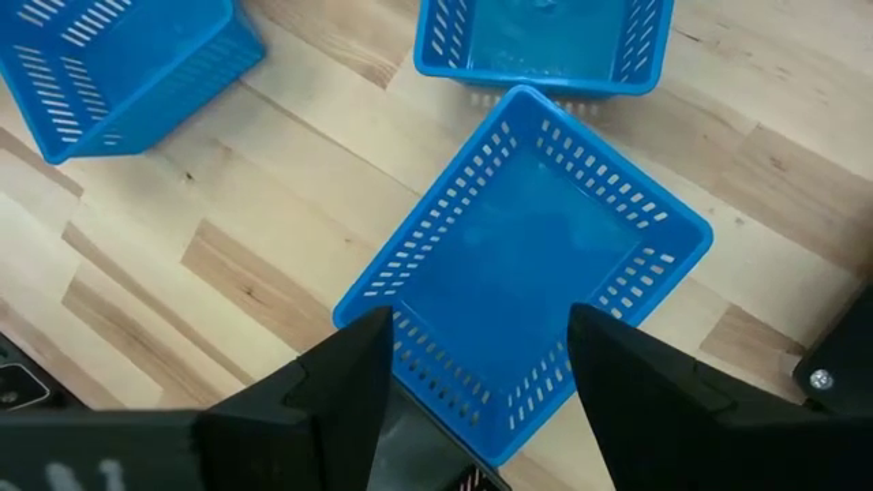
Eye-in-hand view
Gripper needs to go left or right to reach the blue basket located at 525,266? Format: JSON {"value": "right"}
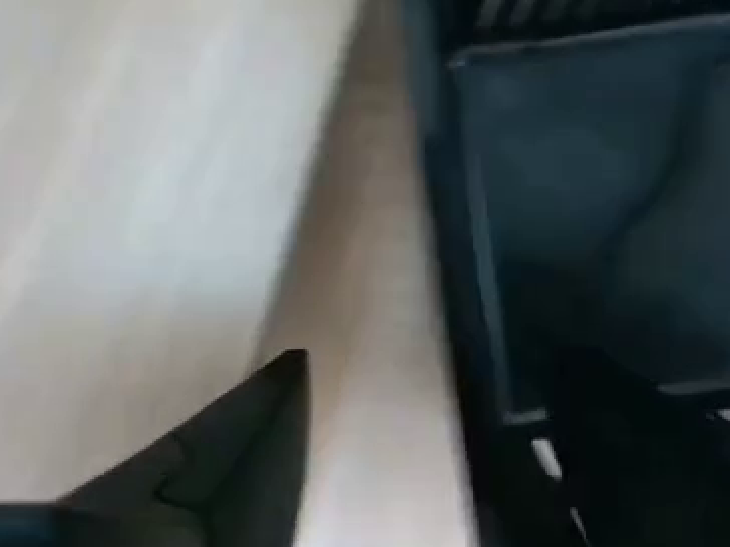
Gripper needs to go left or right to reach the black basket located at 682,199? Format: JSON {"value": "right"}
